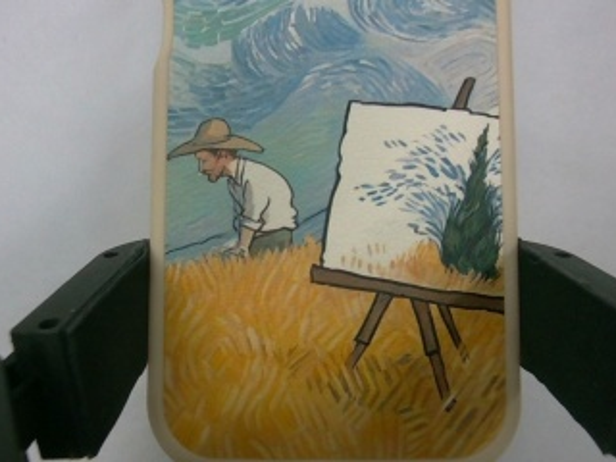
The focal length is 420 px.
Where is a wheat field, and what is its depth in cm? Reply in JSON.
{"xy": [268, 399], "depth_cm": 8.0}
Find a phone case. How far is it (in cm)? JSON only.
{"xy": [335, 283], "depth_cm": 8.1}
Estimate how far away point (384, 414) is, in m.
0.080
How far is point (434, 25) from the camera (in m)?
0.085
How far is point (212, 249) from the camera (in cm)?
8.2
